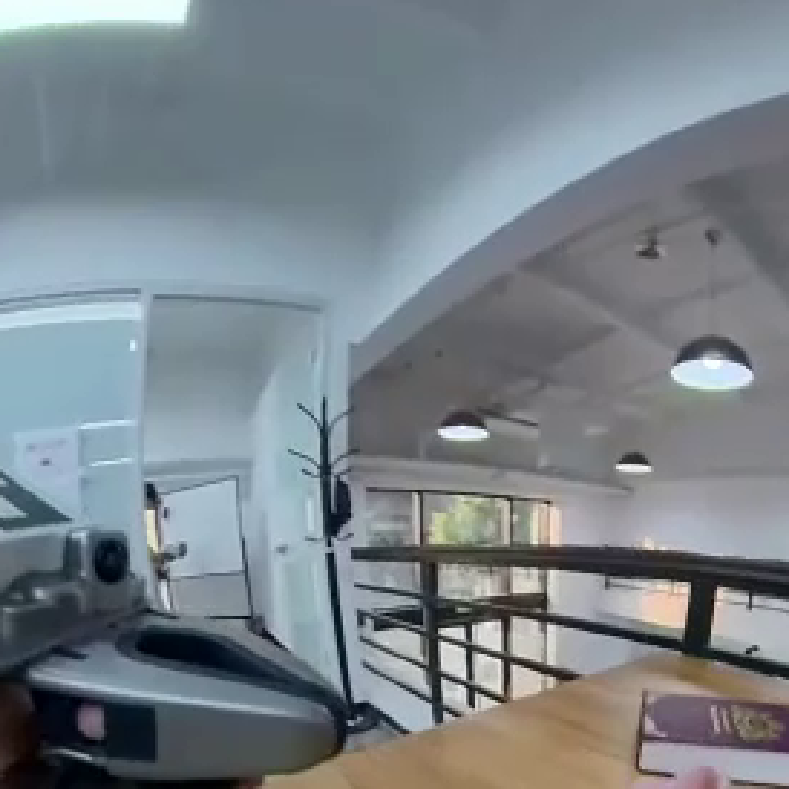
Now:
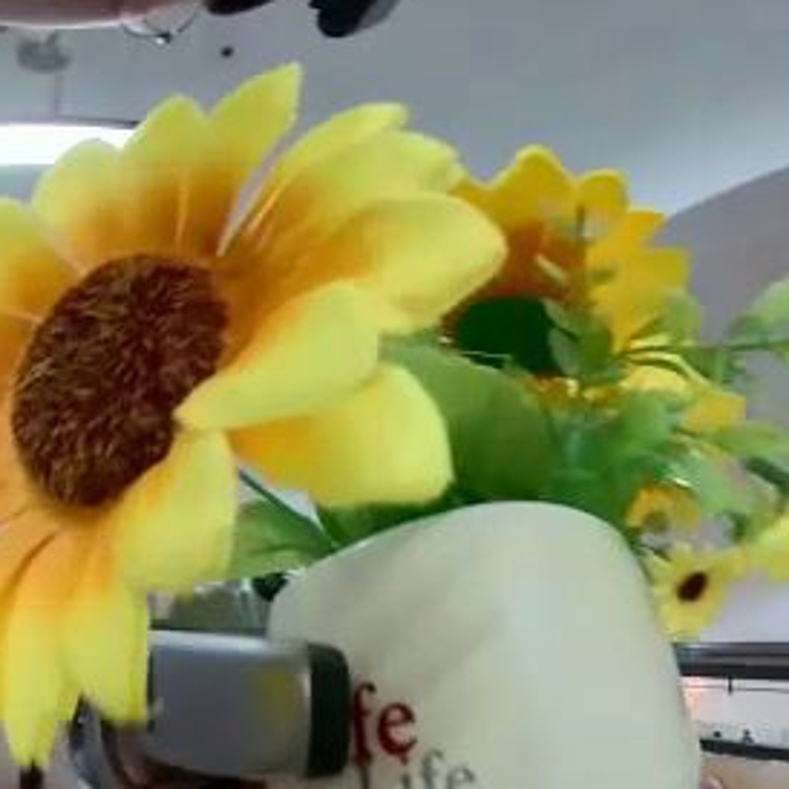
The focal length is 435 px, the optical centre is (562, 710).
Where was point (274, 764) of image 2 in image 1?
moved
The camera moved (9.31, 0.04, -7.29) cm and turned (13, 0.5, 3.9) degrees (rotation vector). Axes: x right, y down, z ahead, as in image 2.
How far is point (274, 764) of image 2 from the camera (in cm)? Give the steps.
Same point in image 1: it moved, so can't triangulate
Depth ≈ 7.1 cm
